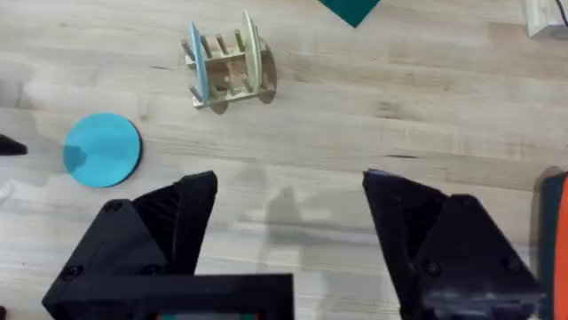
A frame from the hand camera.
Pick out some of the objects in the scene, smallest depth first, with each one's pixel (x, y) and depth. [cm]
1. light blue plate: [202, 87], 42.0 cm
2. blue round plate: [103, 149], 49.5 cm
3. white box: [544, 18], 52.0 cm

